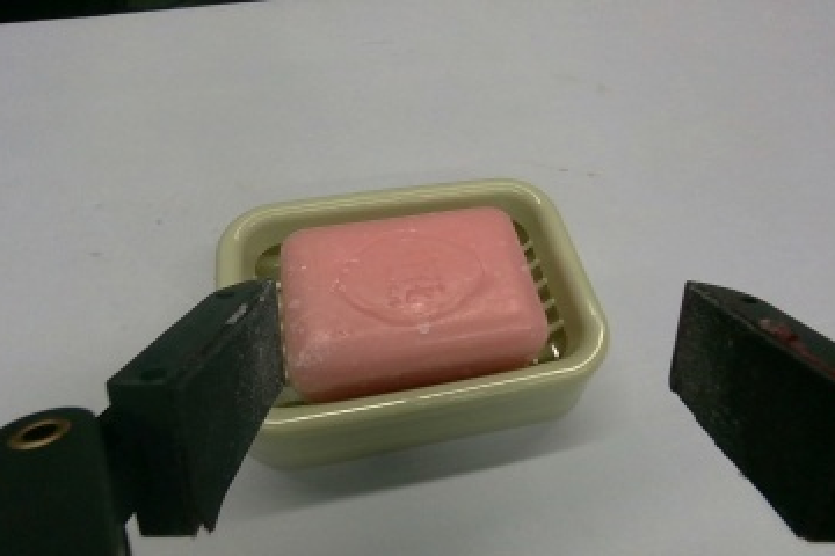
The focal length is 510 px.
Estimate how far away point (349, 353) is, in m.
0.140
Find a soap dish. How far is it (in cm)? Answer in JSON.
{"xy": [335, 432], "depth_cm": 14.4}
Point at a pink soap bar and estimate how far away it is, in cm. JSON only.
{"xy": [414, 311], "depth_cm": 14.6}
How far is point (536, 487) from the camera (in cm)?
16.4
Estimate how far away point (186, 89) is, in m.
0.259
